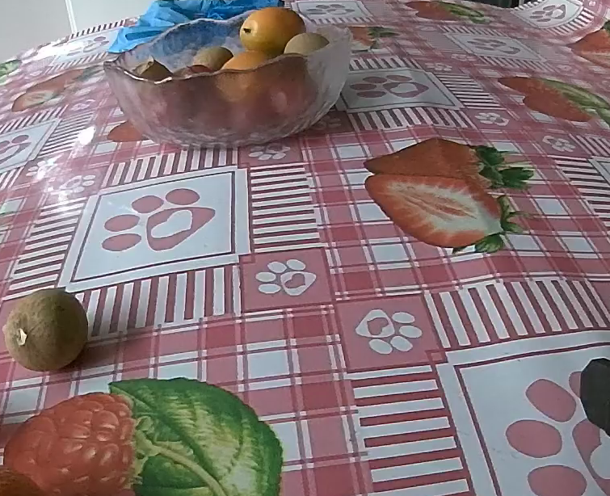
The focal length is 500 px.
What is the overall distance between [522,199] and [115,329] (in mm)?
175

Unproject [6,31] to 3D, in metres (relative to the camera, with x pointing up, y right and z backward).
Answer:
(0.666, -0.816, -1.132)

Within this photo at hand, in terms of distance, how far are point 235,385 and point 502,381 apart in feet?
0.259

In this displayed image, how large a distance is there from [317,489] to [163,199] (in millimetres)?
150

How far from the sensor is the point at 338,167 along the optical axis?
23.0 centimetres

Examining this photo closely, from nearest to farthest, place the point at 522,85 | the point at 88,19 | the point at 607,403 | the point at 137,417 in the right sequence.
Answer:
the point at 607,403
the point at 137,417
the point at 522,85
the point at 88,19

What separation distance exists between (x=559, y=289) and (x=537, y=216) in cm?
4.8

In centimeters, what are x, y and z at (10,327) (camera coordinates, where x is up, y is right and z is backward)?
(-1.9, -9.2, -13.4)

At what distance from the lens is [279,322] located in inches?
6.17

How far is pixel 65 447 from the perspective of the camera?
12.4cm

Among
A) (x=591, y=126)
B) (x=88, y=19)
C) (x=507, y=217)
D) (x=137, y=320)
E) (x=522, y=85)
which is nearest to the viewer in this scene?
(x=137, y=320)

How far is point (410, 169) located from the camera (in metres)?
0.227

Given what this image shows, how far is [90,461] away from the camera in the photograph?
0.396 ft

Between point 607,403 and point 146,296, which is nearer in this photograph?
point 607,403

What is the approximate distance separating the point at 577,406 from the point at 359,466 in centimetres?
6.9

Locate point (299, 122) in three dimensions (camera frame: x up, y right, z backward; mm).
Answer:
(64, -3, -248)

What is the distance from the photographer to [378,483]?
0.113 meters

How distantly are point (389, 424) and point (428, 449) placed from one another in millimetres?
13

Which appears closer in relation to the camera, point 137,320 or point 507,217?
point 137,320

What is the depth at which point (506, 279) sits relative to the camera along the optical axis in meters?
0.167

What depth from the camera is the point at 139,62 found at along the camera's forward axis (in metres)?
0.259

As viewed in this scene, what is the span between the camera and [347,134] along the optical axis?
0.258m

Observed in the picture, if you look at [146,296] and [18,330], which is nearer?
[18,330]
